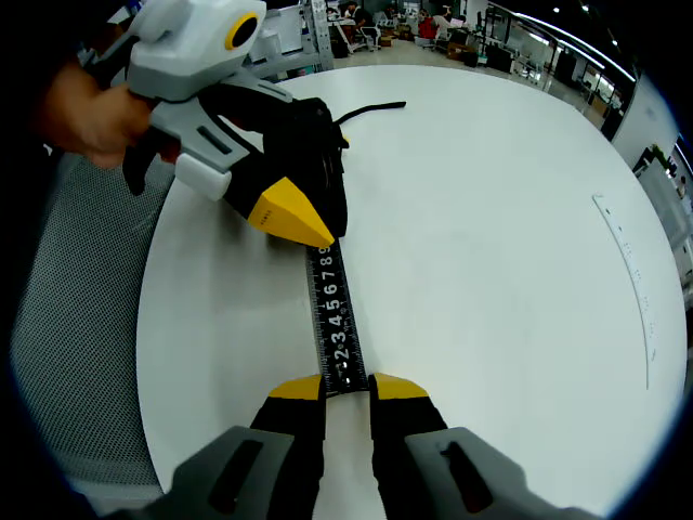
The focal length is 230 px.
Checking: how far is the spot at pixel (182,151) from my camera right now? 79 mm.
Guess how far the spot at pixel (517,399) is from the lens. 102 mm.
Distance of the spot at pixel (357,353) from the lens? 115 mm.
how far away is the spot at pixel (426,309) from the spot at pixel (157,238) 278 mm.
